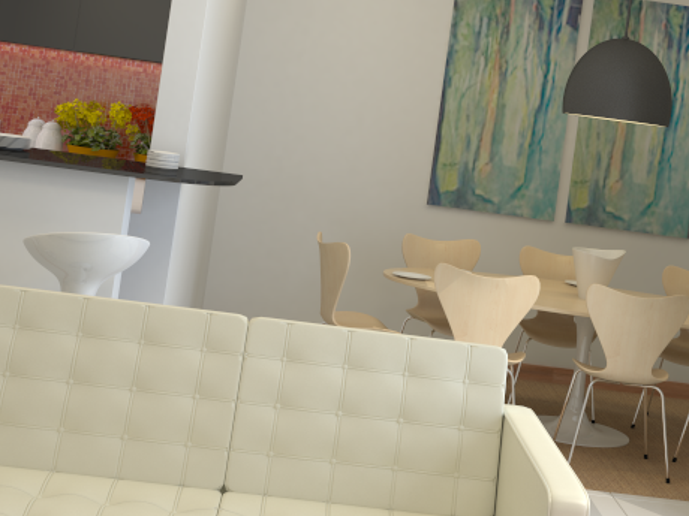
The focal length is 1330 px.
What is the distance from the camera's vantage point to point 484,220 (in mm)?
8551

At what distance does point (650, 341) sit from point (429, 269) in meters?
1.57

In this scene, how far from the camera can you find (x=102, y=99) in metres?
8.43

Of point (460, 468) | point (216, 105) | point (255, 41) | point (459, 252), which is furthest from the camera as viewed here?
point (255, 41)

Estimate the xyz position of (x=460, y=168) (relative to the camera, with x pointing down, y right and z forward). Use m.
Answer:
(-0.57, 0.74, 8.49)

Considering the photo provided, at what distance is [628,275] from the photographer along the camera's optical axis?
28.2 ft

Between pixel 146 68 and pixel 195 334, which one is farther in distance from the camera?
pixel 146 68

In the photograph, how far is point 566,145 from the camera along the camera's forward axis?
850cm

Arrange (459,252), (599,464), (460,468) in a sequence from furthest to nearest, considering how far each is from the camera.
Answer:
(459,252) → (599,464) → (460,468)

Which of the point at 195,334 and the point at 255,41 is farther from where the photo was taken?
the point at 255,41

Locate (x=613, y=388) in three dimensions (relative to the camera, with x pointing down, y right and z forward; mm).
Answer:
(833, 1736, 8672)

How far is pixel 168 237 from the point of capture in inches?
238

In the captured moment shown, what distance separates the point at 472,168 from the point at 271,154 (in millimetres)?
1285

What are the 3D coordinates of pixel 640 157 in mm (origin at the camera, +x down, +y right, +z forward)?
(-640, 1915, 8497)

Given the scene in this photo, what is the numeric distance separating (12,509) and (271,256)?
16.4 ft

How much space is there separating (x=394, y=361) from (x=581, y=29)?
4926 millimetres

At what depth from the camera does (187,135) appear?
5989mm

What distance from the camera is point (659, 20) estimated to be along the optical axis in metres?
8.39

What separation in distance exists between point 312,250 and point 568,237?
1650 millimetres

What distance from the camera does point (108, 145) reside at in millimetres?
8044

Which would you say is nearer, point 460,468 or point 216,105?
point 460,468

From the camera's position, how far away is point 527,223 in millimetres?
8557

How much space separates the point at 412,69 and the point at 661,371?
2.72 m
